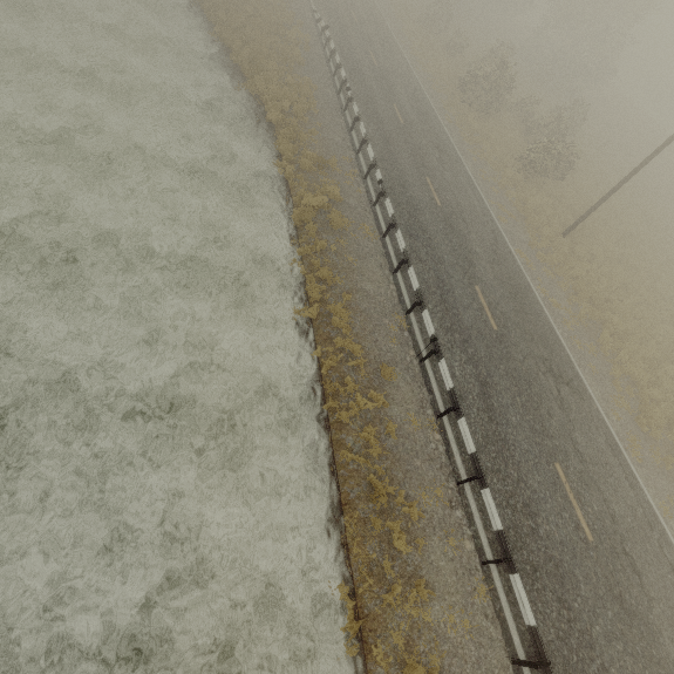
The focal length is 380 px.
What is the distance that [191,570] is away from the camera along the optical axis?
8.51 meters

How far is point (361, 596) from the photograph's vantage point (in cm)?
896

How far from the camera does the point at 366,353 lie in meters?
12.6

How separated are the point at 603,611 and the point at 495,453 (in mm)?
4570

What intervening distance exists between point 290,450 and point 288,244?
7.96m

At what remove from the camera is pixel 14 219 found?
11.7m

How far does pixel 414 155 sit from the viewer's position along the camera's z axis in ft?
67.6

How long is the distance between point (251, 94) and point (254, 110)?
1.51m

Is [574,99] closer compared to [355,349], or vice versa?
[355,349]

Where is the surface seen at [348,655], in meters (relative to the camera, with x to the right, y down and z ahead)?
(0.25, 7.01, 8.47)

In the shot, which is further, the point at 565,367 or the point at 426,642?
the point at 565,367

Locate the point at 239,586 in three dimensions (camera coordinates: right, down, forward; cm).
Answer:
(-220, 563, 863)

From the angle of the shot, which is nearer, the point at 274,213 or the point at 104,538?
the point at 104,538

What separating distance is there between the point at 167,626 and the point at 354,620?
4.03 metres

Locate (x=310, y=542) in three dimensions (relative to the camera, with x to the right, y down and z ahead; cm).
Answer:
(-68, 511, 952)

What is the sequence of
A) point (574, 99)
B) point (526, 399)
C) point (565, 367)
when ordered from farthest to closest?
point (574, 99), point (565, 367), point (526, 399)

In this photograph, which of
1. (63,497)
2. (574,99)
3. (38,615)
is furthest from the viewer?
(574,99)

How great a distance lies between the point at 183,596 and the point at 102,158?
585 inches

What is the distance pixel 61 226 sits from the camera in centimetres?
1206

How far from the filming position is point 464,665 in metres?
8.78

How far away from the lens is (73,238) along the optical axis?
12.0 meters
